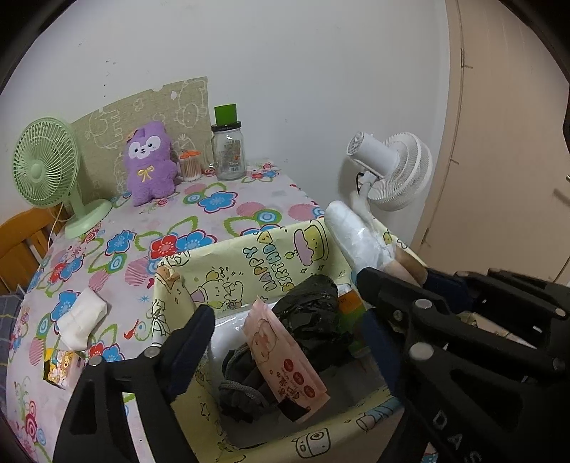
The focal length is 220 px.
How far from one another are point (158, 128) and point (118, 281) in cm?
41.2

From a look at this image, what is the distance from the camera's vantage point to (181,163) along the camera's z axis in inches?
19.07

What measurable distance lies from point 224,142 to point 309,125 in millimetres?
316

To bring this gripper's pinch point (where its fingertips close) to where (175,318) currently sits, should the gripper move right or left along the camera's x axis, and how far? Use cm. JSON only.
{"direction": "left", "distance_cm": 7.9}

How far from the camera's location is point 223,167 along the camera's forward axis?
478 mm

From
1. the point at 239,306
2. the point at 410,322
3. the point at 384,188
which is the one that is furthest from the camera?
the point at 384,188

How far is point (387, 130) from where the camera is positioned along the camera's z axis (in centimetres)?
72.1

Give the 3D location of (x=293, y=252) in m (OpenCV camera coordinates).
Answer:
(0.005, 0.003, 0.192)

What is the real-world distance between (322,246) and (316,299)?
58 mm

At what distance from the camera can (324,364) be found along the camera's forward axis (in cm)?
13.7

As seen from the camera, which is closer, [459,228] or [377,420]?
[377,420]

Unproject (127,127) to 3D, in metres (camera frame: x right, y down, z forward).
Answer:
(-0.442, -0.336, 0.413)

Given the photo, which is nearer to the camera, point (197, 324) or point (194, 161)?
point (197, 324)

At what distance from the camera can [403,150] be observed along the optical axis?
57.3 cm

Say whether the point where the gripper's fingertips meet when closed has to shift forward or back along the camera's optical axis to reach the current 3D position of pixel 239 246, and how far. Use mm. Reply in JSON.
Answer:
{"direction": "forward", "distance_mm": 38}

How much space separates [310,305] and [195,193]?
0.415m

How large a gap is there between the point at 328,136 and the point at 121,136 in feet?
2.148

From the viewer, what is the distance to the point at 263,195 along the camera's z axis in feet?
1.436

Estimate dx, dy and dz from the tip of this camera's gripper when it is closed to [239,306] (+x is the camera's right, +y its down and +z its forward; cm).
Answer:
(-4.6, 2.0, 7.3)

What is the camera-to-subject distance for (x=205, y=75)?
42.0 centimetres

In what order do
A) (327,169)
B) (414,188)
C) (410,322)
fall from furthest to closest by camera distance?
1. (327,169)
2. (414,188)
3. (410,322)

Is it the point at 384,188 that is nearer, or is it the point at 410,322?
the point at 410,322

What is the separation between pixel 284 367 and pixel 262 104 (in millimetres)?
646

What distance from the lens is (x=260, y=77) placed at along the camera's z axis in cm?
47.6

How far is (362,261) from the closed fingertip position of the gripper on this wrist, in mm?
52

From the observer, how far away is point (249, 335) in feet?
0.522

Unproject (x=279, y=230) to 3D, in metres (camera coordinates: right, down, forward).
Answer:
(-0.007, -0.015, 0.177)
